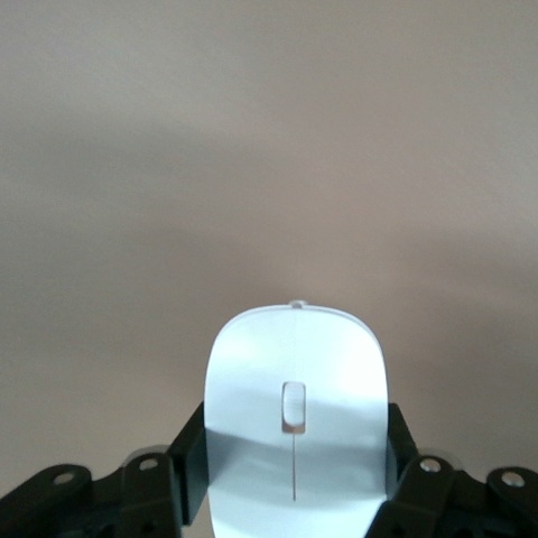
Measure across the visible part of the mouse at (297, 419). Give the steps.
Physical span ≈ 5.4 cm
Opposite edges: (204, 419), (387, 419)
Apparent span = 387 - 204 = 183 px
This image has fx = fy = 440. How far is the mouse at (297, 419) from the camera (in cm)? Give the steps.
Distance = focal length · physical span / apparent span = 440 · 5.4 / 183 = 13.0 cm
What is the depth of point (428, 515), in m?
0.088
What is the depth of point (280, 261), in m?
0.259
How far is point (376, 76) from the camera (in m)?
0.230
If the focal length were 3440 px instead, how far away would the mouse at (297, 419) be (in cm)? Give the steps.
Distance = focal length · physical span / apparent span = 3440 · 5.4 / 183 = 101.5 cm
